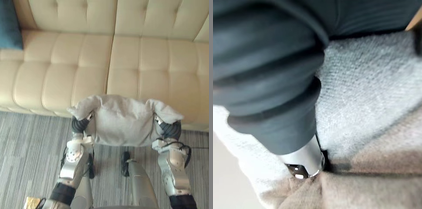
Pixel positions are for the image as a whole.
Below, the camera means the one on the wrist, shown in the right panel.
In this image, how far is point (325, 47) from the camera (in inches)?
2.65

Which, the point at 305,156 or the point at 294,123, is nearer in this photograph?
the point at 294,123

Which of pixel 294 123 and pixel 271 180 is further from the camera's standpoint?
pixel 271 180

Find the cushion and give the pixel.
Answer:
(374, 87)

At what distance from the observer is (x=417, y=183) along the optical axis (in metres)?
0.081

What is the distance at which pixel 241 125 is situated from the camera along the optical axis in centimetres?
6.5

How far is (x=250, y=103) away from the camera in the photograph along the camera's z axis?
0.189ft

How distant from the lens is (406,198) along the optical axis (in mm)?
85

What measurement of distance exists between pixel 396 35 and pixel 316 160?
0.101 meters

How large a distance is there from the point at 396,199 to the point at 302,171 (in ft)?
0.218

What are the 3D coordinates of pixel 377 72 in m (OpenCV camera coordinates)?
(0.041, -0.022, 0.088)

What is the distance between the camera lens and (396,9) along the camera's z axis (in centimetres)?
7.9

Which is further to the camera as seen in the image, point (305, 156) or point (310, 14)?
point (305, 156)

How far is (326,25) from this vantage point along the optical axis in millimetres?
62

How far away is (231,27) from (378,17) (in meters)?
0.082

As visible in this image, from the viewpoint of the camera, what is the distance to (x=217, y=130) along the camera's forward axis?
0.331 feet

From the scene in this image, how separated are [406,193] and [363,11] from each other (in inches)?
4.76

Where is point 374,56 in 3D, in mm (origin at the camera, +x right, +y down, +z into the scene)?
(38, -32, 87)
